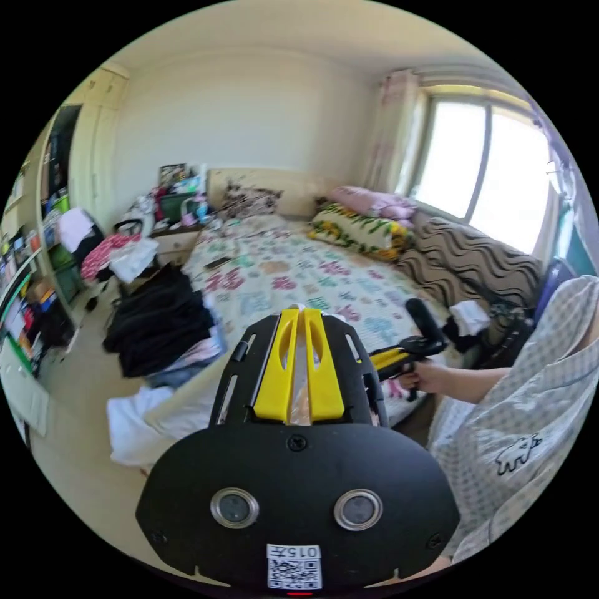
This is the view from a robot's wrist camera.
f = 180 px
Please tell me the depth of the spot at pixel (362, 186) as seen from the camera. Reply in plain English.

The distance from the camera to the spot at pixel (362, 186) comes out to 1688 millimetres.

What's the range from the camera to the spot at pixel (369, 207)? Reply in plain English.

Seen from the camera, the spot at pixel (369, 207) lies at a depth of 1188 millimetres.

depth check: the spot at pixel (190, 233) vs the spot at pixel (264, 369), which is farther
Reply in plain English.

Ranking the spot at pixel (190, 233) and the spot at pixel (264, 369) by depth, the farther comes out as the spot at pixel (190, 233).

The spot at pixel (311, 296) — depth? Reply in plain English.

In camera coordinates, the spot at pixel (311, 296) has a depth of 781 millimetres.

